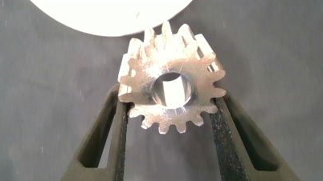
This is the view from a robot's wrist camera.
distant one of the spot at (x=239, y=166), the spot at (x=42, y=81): the spot at (x=42, y=81)
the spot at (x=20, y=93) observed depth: 0.187 metres
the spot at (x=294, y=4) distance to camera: 0.191 metres
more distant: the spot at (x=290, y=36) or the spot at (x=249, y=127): the spot at (x=290, y=36)
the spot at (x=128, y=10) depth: 0.171 metres
